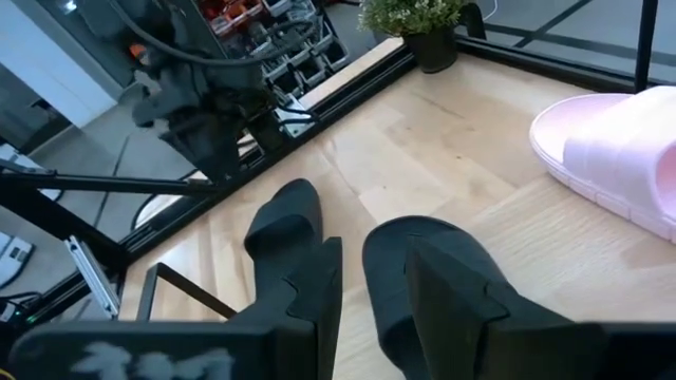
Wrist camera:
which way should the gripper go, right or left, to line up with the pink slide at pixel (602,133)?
Right
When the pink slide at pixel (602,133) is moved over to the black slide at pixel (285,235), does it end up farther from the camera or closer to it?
Farther
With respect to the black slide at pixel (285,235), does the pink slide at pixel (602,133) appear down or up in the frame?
Up
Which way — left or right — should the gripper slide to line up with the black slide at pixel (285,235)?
Left
